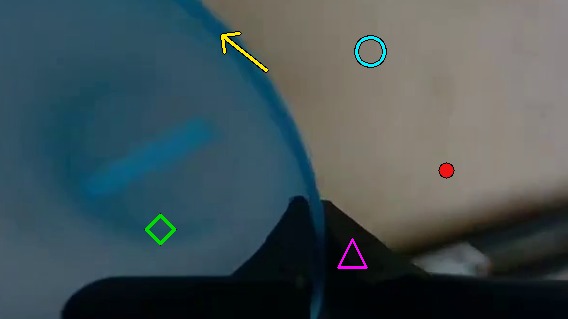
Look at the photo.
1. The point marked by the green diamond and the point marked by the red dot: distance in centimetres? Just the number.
20.1
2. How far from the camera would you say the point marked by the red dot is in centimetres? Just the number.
23.2
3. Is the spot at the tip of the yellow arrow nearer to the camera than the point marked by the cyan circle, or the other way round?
spot at the tip of the yellow arrow
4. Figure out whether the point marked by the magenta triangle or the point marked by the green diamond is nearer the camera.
point marked by the magenta triangle
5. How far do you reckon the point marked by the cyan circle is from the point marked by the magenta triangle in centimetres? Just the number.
14.7
